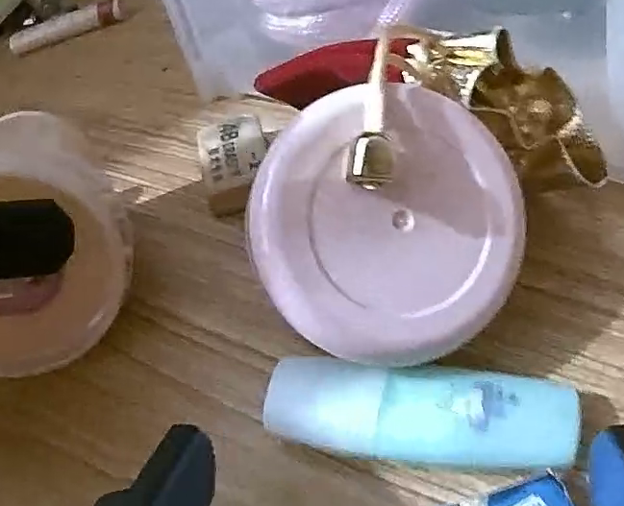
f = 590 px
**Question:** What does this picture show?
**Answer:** A wooden surface holds a round pale pink object, a light blue tube-shaped item, a shiny gold ornament and other small things, with dark gripper tips at the edge.

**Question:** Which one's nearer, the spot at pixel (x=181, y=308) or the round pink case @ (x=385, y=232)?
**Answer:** The round pink case @ (x=385, y=232).

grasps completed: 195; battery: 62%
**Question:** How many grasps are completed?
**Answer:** 195 grasps have been completed.

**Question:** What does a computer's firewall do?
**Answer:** Filters network traffic

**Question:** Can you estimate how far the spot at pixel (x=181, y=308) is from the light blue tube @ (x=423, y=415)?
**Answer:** 3.3 inches.

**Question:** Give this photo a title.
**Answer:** Small Items Scattered on a Wooden Tabletop.

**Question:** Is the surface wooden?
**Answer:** Yes, it has a visible wood grain.

